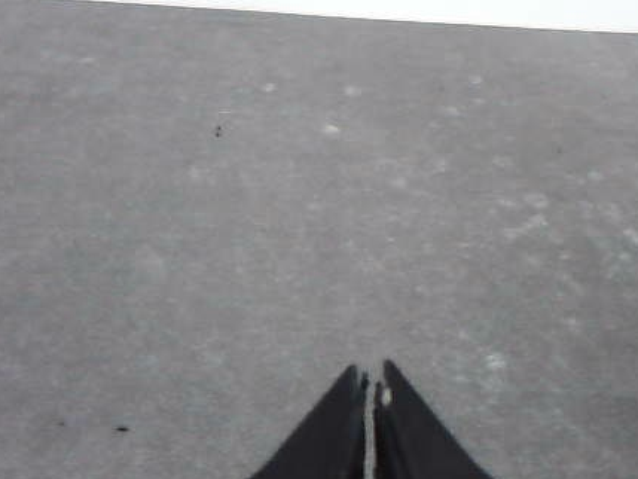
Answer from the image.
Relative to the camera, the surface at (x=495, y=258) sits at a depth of 0.358 m.
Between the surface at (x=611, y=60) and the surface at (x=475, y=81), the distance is 0.168 m.
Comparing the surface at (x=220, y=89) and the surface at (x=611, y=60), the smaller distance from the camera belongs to the surface at (x=220, y=89).
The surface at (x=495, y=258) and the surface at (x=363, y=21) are 0.419 m apart.
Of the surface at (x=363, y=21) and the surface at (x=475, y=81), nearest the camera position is the surface at (x=475, y=81).
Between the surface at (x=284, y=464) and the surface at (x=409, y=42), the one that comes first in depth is the surface at (x=284, y=464).
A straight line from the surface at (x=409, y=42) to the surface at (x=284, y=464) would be 0.609 m long.
